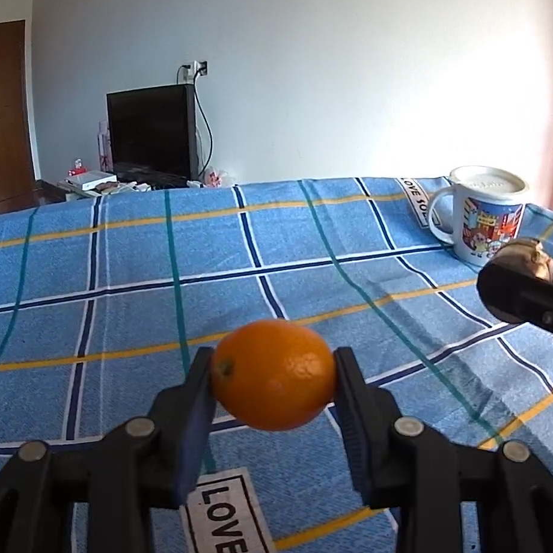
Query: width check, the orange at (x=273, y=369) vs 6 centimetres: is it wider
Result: Nope
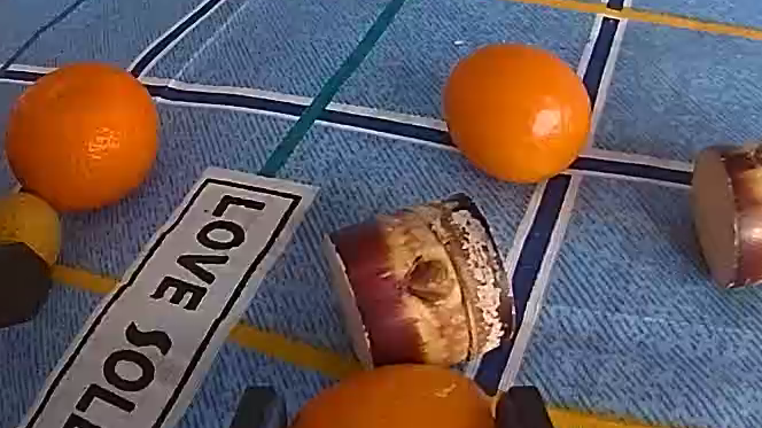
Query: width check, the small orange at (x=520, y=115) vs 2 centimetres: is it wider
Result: Yep
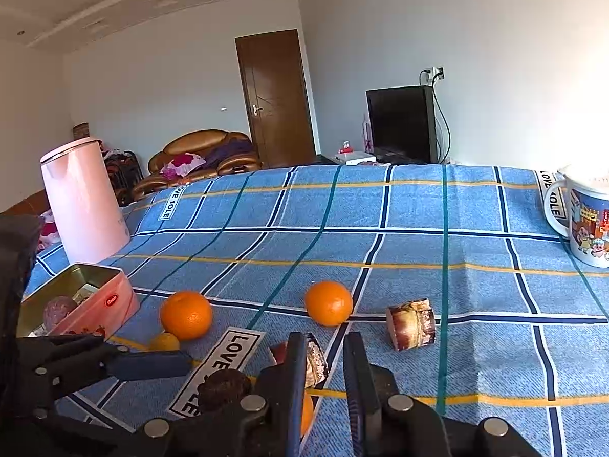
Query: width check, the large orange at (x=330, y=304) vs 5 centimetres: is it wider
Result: Nope
